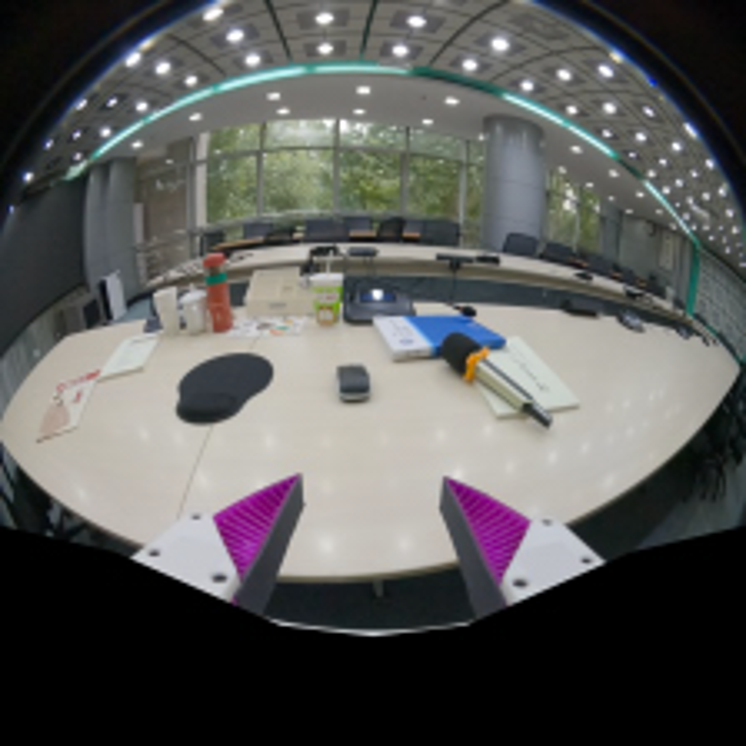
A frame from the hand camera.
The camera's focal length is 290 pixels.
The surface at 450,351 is 50 mm above the table.
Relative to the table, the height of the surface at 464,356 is 51 mm.
